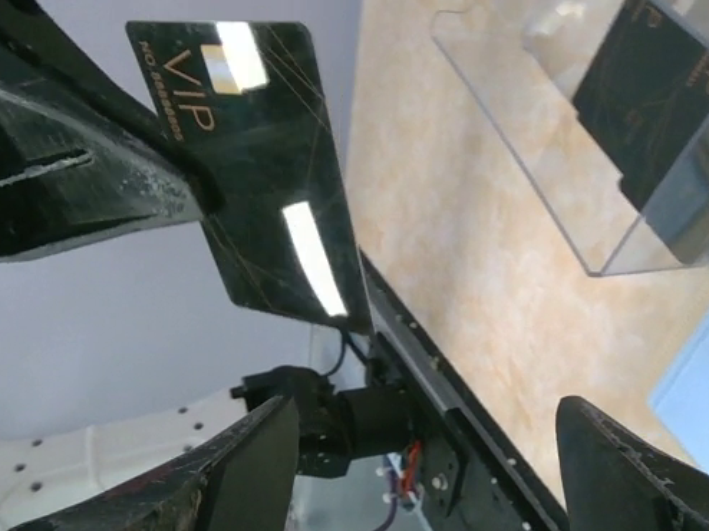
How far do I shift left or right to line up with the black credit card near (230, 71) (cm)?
4.5 to the left
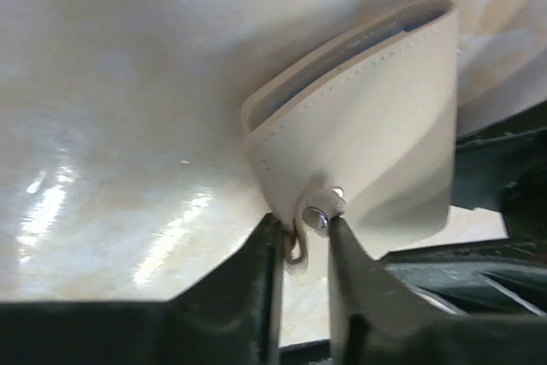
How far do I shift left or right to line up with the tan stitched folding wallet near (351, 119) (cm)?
1.4 to the right
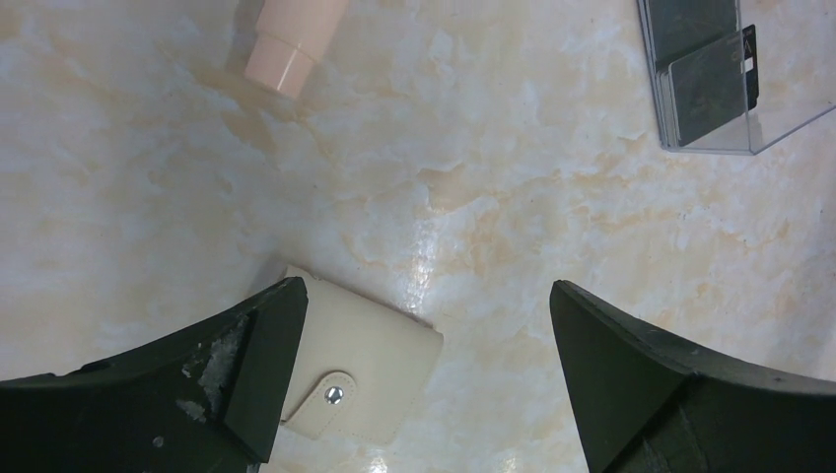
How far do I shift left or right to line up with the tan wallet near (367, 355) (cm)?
3.2 to the left
